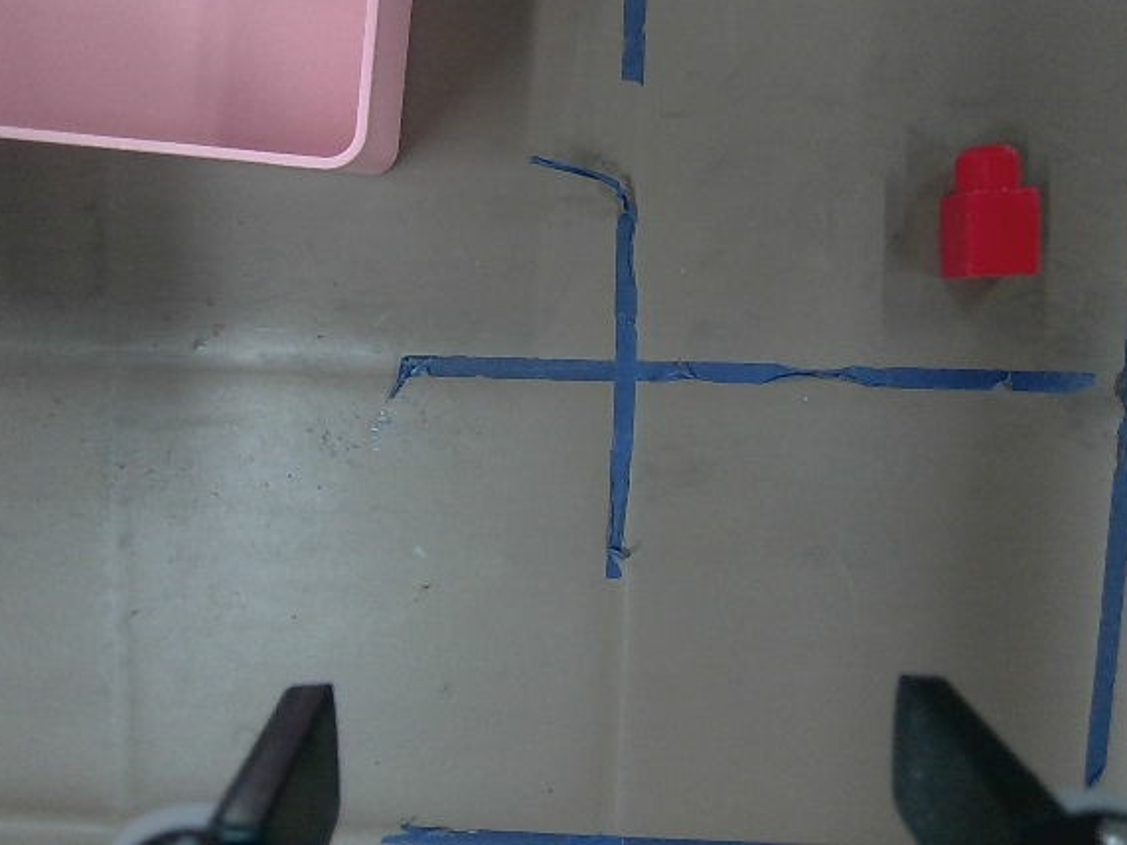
Operator: How long is the red block at (993, 222), measured along its longest visible side?
A: 11 centimetres B: 6 centimetres C: 3 centimetres
Robot: B: 6 centimetres
